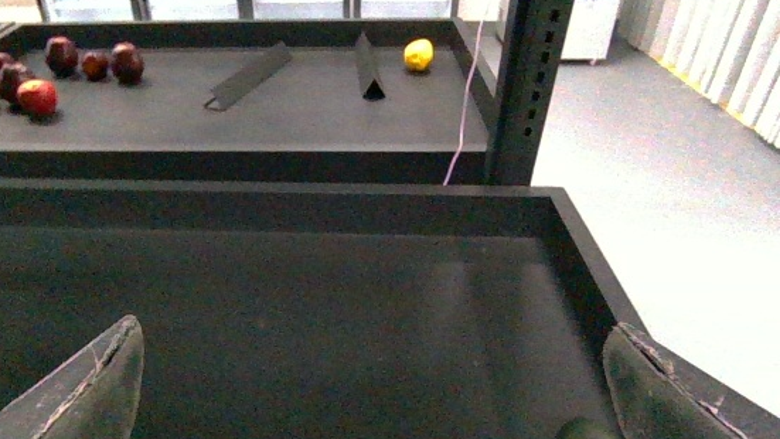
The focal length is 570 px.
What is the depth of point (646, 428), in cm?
8.8
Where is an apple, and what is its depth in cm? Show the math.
Position in the image: (36, 94)
Opposite edges: (19, 98), (57, 98)
Apparent span = 57 - 19 = 38 px
True span ≈ 7.5 cm
Distance from the camera = focal length × true span / apparent span = 570 × 7.5 / 38 = 112.5 cm
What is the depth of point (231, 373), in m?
0.606
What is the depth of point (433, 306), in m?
0.689
